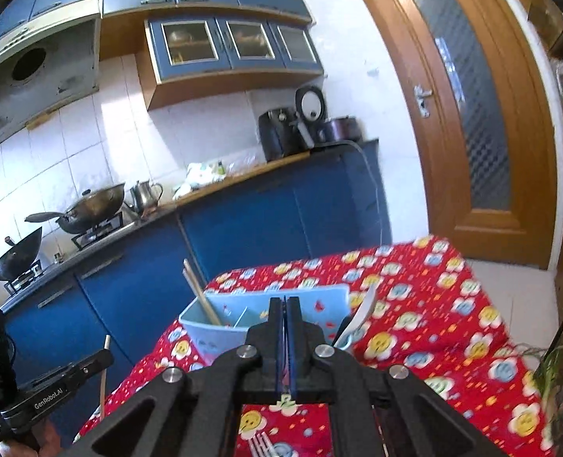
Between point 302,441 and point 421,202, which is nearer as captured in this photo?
point 302,441

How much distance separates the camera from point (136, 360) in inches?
23.69

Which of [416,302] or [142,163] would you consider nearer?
[416,302]

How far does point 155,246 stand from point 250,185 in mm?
393

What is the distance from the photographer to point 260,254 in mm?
903

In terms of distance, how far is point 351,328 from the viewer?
21.3 cm

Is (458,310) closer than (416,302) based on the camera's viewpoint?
Yes

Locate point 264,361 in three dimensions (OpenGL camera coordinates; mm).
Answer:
(-6, -47, -77)

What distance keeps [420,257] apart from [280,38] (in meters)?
1.443

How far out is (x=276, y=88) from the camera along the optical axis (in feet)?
4.874

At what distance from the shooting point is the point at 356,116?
1.391 metres

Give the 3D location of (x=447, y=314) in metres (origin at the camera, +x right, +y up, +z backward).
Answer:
(0.224, -0.111, -0.253)

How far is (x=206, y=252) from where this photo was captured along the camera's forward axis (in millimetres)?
765

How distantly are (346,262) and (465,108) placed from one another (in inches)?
44.38

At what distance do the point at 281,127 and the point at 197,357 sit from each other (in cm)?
111.3

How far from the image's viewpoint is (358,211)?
1290 mm

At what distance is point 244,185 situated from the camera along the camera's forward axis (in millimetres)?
841
